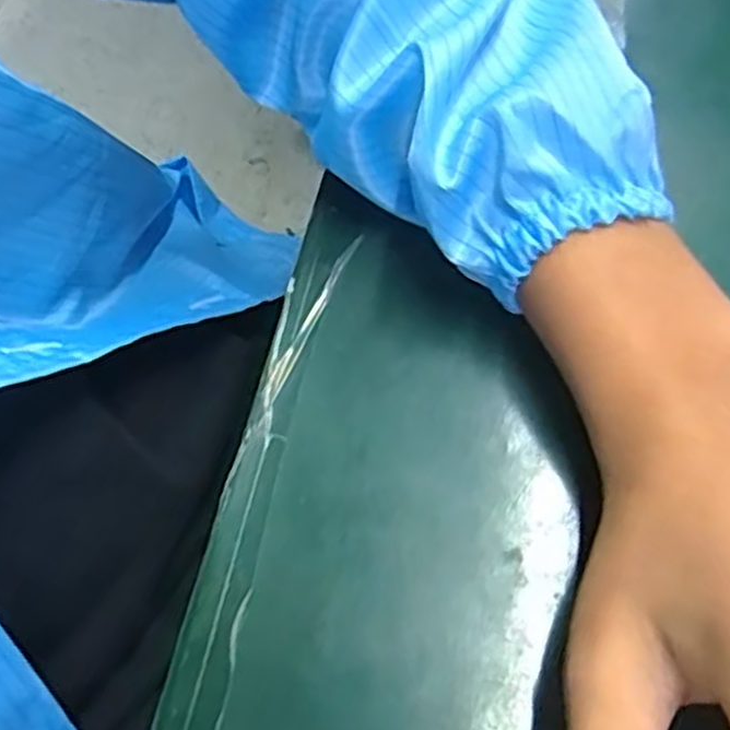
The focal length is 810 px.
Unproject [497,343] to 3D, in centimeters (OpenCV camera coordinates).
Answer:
(4.5, -0.8, 27.2)

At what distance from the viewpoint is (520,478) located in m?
0.25

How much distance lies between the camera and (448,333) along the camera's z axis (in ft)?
0.90

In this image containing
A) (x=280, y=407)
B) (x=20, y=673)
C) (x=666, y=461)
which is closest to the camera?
(x=666, y=461)

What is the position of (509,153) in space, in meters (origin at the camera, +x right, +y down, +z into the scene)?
(0.042, -0.061, 0.226)

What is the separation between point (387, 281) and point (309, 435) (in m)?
0.06

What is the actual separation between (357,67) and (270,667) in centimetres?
17.9

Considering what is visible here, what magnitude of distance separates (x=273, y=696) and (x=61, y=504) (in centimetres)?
14.2

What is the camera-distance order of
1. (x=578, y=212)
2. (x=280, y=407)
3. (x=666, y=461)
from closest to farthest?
(x=666, y=461) < (x=578, y=212) < (x=280, y=407)

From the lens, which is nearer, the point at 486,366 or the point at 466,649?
the point at 466,649

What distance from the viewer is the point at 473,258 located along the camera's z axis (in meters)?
0.24

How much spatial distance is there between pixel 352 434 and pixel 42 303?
0.473ft

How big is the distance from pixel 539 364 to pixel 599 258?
0.168 ft

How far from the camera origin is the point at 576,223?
0.23 meters

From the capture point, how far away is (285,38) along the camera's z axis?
0.30 metres

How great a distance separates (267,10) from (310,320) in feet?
0.39

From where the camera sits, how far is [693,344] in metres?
0.22

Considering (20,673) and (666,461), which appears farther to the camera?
(20,673)

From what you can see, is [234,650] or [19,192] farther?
[19,192]

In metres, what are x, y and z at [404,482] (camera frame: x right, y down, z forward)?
(0.013, 0.035, 0.249)

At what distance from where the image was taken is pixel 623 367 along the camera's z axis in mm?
215

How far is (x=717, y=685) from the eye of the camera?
166 millimetres

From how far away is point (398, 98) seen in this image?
0.803 feet
